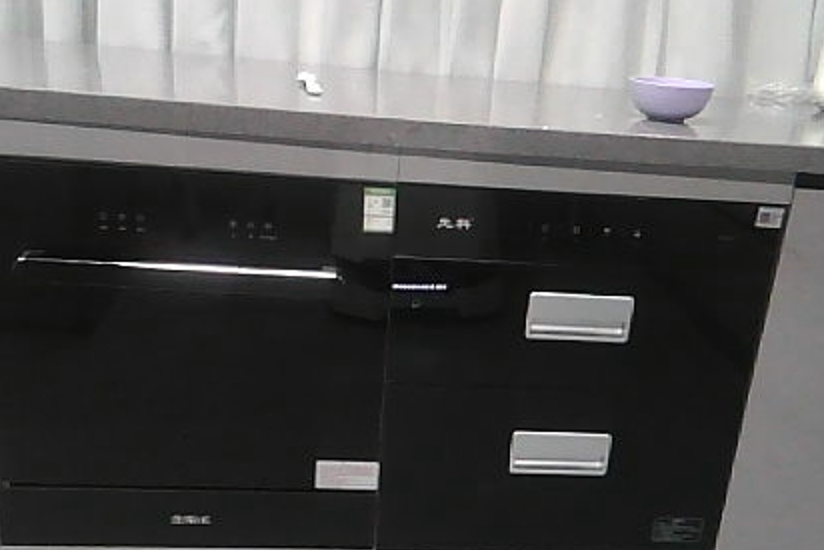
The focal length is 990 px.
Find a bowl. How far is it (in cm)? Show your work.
Position in the image: (667, 99)
Edge pixels: (633, 99), (709, 99)
Apparent span = 709 - 633 = 76 px
Real span ≈ 11.4 cm
Depth = focal length · real span / apparent span = 990 · 11.4 / 76 = 148.5 cm
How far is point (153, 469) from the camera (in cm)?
154.1
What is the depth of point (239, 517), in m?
1.598
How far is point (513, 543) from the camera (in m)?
1.642
